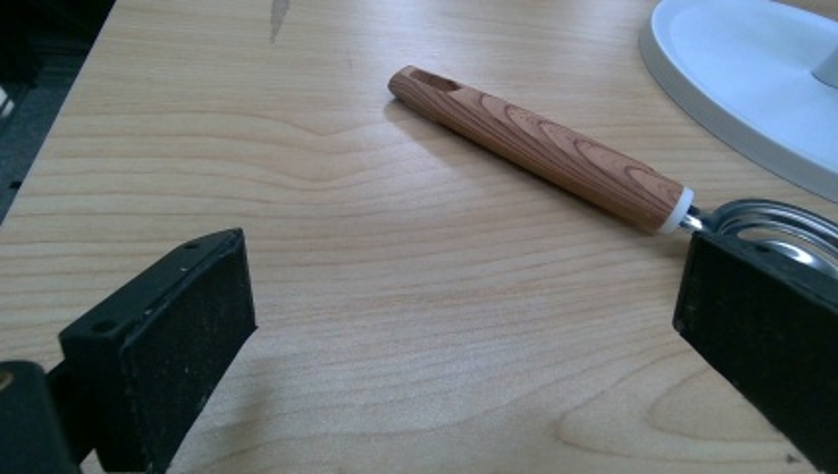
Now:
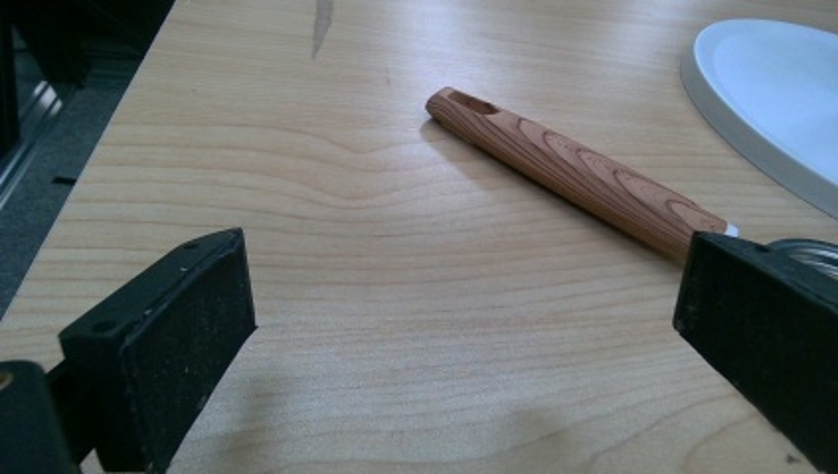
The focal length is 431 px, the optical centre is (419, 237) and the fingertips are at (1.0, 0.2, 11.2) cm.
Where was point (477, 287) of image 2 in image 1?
[445, 261]
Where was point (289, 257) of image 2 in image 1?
[255, 241]
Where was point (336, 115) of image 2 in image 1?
[299, 98]
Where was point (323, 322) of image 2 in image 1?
[292, 303]
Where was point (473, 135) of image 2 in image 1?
[436, 112]
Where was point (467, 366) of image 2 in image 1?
[437, 337]
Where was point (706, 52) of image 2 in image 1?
[663, 25]
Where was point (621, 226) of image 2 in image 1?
[584, 194]
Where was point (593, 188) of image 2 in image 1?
[555, 159]
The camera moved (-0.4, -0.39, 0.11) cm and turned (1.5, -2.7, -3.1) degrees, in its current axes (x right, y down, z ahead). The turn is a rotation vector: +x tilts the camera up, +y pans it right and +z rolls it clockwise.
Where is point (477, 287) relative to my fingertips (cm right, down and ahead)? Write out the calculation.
In image 1: (445, 261)
Lens distortion: small
With the camera's turn undone = (445, 261) rotated by (-1.5, 2.7, 3.1) degrees = (464, 274)
Parallax in x = 464 - 477 = -13 px
Pixels from centre = 464 - 419 = 45 px
Depth = (focal length * move right - pixels from centre * move ahead) / parallax = (431 * (-0.4) - 45 * 0.11) / (-13) = (-172.4 - 4.95) / (-13) = -177.35 / (-13) = 13.6 cm
Right of the camera = (x - centre x) * depth / focal length = (477 - 419) * 13.6 / 431 = 1.8 cm
Down from the camera = (y - centre y) * depth / focal length = (287 - 237) * 13.6 / 431 = 1.6 cm
Offset = (right, down, depth) - fingertips = (1.8, 1.6, 13.6) - (1.0, 0.2, 11.2) = (0.8, 1.4, 2.4) cm
Would closing now pinch that exact spot? no
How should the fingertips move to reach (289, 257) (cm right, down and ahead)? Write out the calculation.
In image 1: (255, 241)
Lens distortion: small
With the camera's turn undone = (255, 241) rotated by (-1.5, 2.7, 3.1) degrees = (278, 244)
Parallax in y = 244 - 257 = -13 px
Pixels from centre = 244 - 237 = 7 px
Depth = (focal length * move down - pixels from centre * move ahead) / parallax = (431 * (-0.39) - 7 * 0.11) / (-13) = (-168.09 - 0.77) / (-13) = -168.86 / (-13) = 13.0 cm
Right of the camera = (x - centre x) * depth / focal length = (289 - 419) * 13.0 / 431 = -3.9 cm
Down from the camera = (y - centre y) * depth / focal length = (257 - 237) * 13.0 / 431 = 0.6 cm
Offset = (right, down, depth) - fingertips = (-3.9, 0.6, 13.0) - (1.0, 0.2, 11.2) = (-4.9, 0.4, 1.8) cm
Would closing now pinch that exact spot? no
